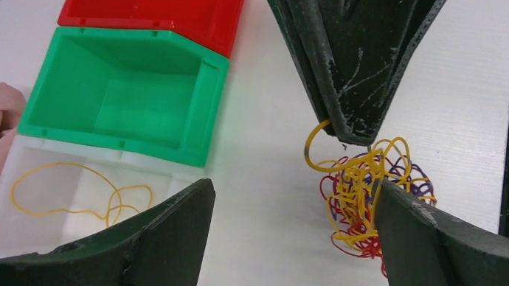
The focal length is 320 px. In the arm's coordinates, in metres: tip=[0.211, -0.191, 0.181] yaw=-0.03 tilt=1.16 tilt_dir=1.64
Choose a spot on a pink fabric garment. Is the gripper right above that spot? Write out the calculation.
Pink fabric garment: pixel (1, 102)
Where the gripper would land: (333, 208)
Gap right in the image ≈ -0.381 m
Gap up in the image ≈ 0.130 m
Image right, in the arm's axes = (cos(yaw), sin(yaw)) = (cos(-0.03), sin(-0.03)) = (1.000, -0.030)
Image up, in the arm's axes = (-sin(yaw), cos(yaw)) = (0.030, 1.000)
Move = gap right * image right + gap up * image up = -0.381 * (1.000, -0.030) + 0.130 * (0.030, 1.000) = (-0.377, 0.141) m
Target = tip + move = (0.211, -0.191) + (-0.377, 0.141) = (-0.166, -0.050) m
Length of the move = sqrt((-0.377)^2 + 0.141^2) = 0.403 m
Lined up (within 0.02 m)? 0.403 >= 0.02, so no
